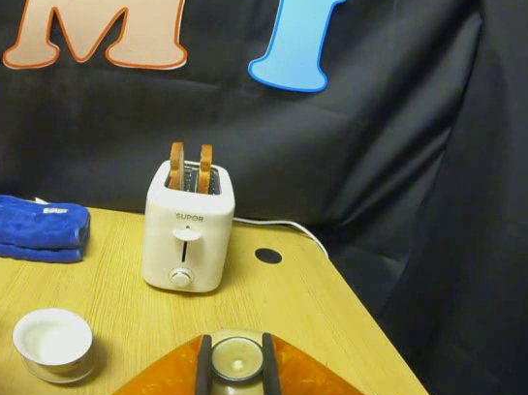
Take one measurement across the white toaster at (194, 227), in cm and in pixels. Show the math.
Physical size ~ 11.8 cm
Edge pixels: (144, 223), (229, 230)
Size in the image = sqrt((229 - 144)**2 + (230 - 223)**2) = 85 px
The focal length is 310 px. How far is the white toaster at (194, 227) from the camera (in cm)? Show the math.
Depth = focal length * physical size / size in the image = 310 * 11.8 / 85 = 43.0 cm
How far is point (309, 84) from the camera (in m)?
0.573
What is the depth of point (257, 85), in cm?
57.5
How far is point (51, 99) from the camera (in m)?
0.520
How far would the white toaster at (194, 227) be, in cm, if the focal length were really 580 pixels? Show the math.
Depth = focal length * physical size / size in the image = 580 * 11.8 / 85 = 80.5 cm
